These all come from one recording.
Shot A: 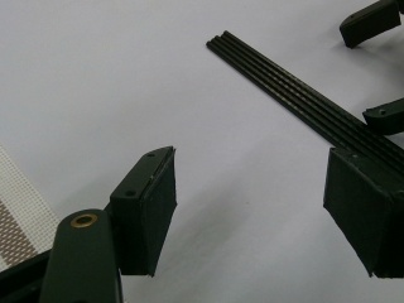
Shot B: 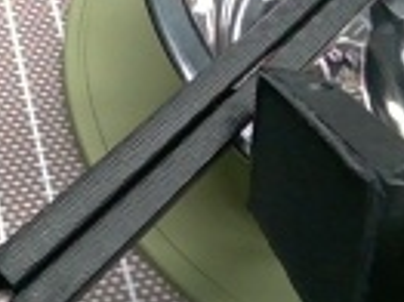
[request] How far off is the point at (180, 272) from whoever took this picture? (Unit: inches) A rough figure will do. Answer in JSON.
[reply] {"result_in": 6}
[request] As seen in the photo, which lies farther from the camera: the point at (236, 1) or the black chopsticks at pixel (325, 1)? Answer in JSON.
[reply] {"result": "point at (236, 1)"}
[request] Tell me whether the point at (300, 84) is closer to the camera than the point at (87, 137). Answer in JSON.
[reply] {"result": true}
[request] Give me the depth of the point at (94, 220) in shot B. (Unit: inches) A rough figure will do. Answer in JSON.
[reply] {"result_in": 3}
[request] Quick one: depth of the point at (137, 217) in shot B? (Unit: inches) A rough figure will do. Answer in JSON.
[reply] {"result_in": 3}
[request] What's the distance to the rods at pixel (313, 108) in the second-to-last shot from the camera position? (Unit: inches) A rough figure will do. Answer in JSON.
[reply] {"result_in": 7}
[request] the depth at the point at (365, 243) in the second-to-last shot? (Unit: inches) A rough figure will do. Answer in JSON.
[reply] {"result_in": 3}
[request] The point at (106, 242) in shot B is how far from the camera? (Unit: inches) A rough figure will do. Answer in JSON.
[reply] {"result_in": 3}
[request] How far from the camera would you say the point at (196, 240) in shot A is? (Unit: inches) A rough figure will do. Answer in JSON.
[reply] {"result_in": 5}
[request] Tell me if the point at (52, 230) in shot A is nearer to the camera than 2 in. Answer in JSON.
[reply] {"result": false}
